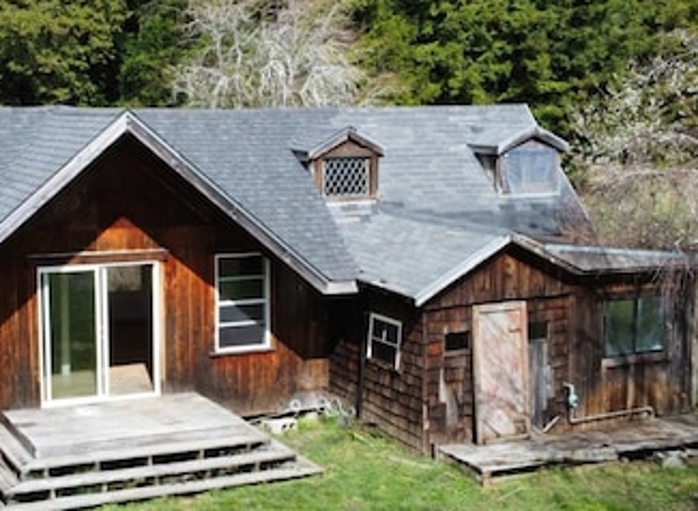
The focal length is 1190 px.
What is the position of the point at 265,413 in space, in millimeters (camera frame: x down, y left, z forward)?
(2186, 1155, 16509)

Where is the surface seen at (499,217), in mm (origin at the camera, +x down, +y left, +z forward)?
(-601, -2407, 18956)

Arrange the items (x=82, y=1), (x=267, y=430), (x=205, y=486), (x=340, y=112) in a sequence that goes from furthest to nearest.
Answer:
(x=82, y=1), (x=340, y=112), (x=267, y=430), (x=205, y=486)

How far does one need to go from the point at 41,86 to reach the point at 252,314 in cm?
1427

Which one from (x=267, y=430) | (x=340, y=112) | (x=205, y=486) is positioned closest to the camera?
(x=205, y=486)

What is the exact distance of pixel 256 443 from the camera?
14.4 metres

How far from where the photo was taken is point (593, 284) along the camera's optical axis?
15953 millimetres

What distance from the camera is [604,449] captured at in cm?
1525

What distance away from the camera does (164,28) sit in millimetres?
29390

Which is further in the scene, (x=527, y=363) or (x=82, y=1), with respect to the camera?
(x=82, y=1)

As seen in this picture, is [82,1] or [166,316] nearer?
[166,316]

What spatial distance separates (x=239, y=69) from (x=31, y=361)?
515 inches

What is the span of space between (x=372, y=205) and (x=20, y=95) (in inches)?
552

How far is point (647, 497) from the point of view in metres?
14.2

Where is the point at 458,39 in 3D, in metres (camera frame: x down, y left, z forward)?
(-6.01, -3.06, 33.09)

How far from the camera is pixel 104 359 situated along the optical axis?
1566 centimetres

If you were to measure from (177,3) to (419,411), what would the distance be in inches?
692

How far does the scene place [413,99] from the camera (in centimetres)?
3247

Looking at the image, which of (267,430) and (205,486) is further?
(267,430)

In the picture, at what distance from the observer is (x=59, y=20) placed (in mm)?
27677

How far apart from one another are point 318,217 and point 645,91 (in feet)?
44.1

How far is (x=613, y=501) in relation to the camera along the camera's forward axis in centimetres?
1398

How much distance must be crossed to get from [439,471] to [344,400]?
95.9 inches
